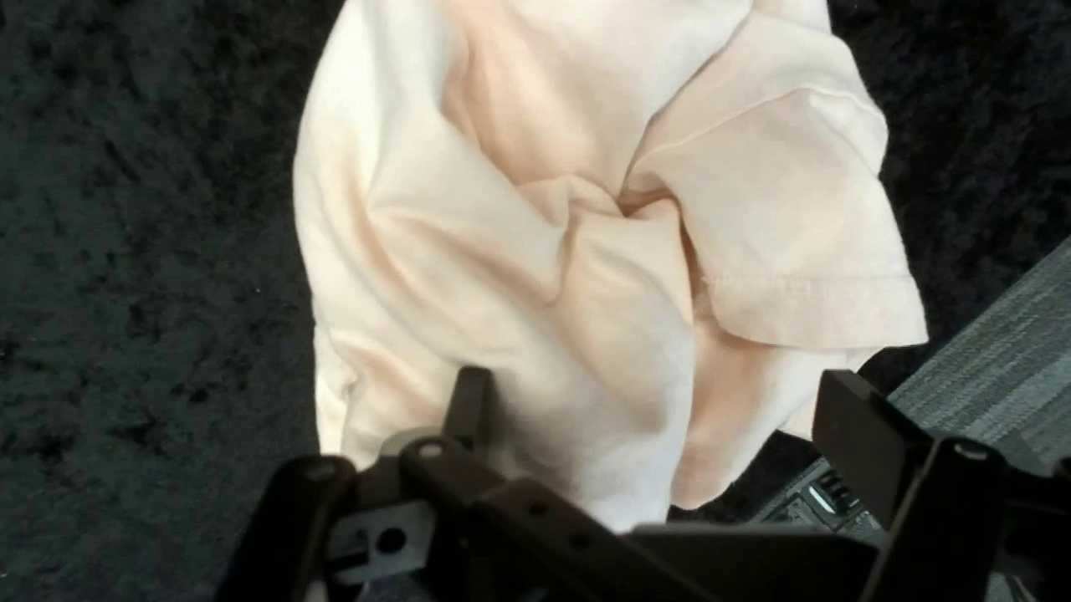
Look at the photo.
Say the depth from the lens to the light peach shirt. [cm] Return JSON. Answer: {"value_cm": 18}
